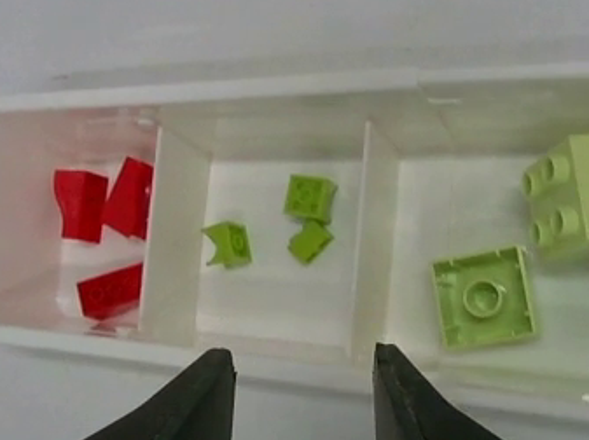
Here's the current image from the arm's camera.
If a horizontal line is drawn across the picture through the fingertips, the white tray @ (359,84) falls above it.
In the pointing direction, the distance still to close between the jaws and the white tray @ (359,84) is 4 inches.
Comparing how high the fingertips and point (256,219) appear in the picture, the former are lower.
